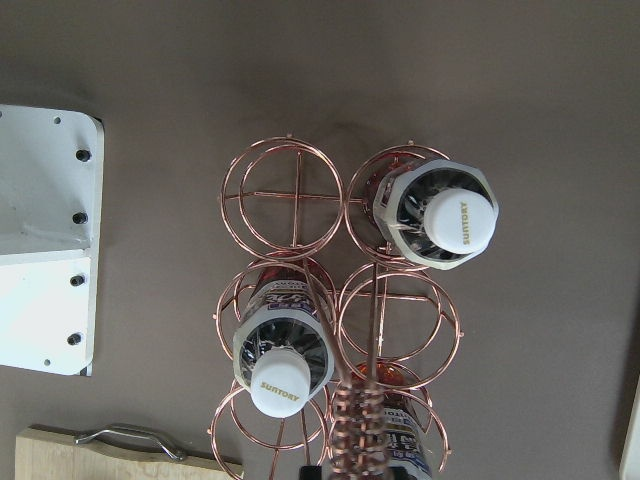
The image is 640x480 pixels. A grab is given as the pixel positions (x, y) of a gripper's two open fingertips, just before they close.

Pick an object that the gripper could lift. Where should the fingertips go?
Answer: [[210, 393], [351, 380]]

